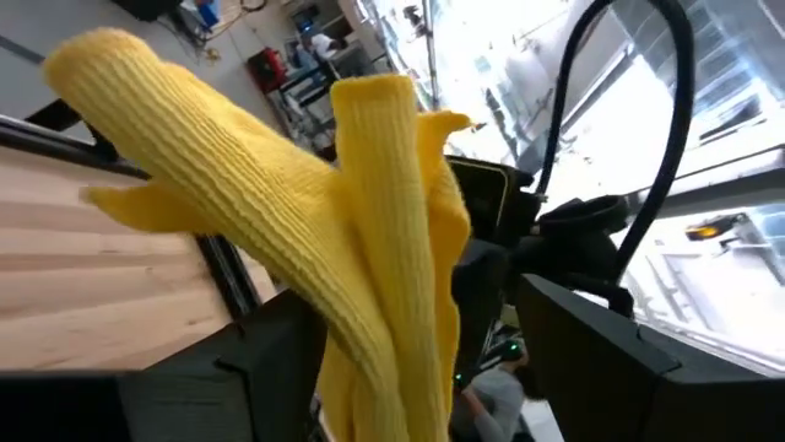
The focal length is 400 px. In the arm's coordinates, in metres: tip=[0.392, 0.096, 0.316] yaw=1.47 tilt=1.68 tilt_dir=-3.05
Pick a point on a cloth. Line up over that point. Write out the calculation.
Cloth: pixel (319, 233)
Where the gripper would land: below the picture
Error right in the picture: about -0.031 m
Error up in the picture: about -0.023 m (as if seen from straight overhead; perspective puts the point's pixel above the landing spot)
Picture right, in the arm's axes = (cos(yaw), sin(yaw)) = (cos(1.47), sin(1.47)) = (0.101, 0.995)
Picture up, in the arm's axes = (-sin(yaw), cos(yaw)) = (-0.995, 0.101)
Move = error right * picture right + error up * picture up = -0.031 * (0.101, 0.995) + (-0.023) * (-0.995, 0.101) = (0.020, -0.033) m
New position = tip + move = (0.392, 0.096) + (0.020, -0.033) = (0.412, 0.063) m
Length of the move = sqrt(0.020^2 + (-0.033)^2) = 0.039 m
Lined up to begin with (within 0.02 m)? 0.039 >= 0.02, so no
